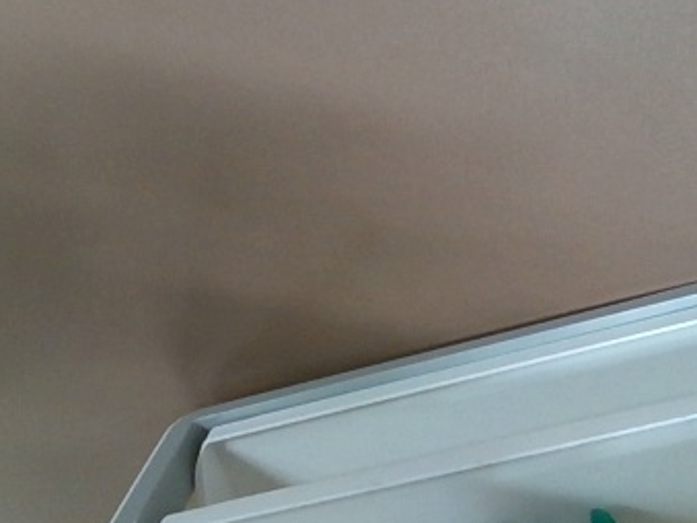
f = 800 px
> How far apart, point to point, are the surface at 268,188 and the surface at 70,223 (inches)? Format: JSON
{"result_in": 3.4}
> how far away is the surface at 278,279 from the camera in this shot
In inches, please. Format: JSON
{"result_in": 13.1}
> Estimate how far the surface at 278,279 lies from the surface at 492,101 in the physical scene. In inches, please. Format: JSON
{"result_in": 4.4}
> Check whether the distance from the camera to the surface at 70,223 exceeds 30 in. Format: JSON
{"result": false}
